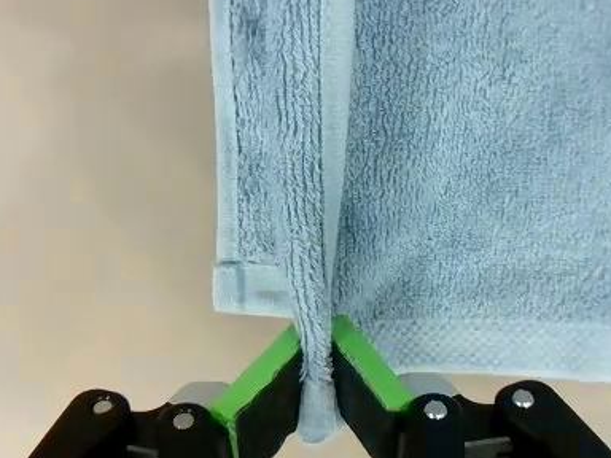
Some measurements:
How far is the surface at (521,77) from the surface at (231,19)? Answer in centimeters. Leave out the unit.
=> 8.1
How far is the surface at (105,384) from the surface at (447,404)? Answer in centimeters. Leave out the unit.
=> 15.0
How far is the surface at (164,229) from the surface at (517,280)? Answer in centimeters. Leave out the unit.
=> 11.1
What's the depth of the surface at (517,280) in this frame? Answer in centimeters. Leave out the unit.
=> 16.4
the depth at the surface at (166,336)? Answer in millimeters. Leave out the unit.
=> 198
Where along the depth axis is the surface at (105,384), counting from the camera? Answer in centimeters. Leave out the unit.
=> 21.1
